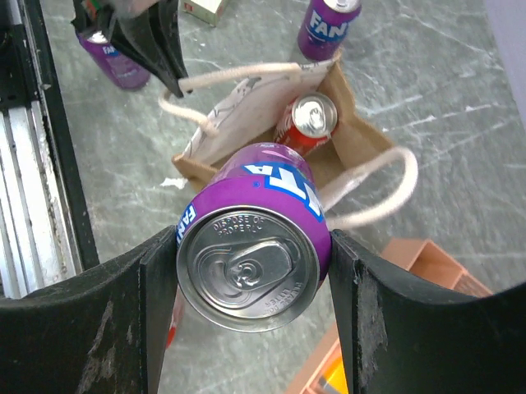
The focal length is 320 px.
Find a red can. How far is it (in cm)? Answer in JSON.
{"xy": [306, 126], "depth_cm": 37.1}
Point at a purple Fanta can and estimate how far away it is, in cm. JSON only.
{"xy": [255, 237], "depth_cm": 11.9}
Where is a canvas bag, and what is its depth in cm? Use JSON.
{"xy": [245, 118], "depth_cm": 39.4}
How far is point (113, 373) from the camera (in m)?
0.074
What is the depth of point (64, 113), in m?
0.453
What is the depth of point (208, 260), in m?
0.123
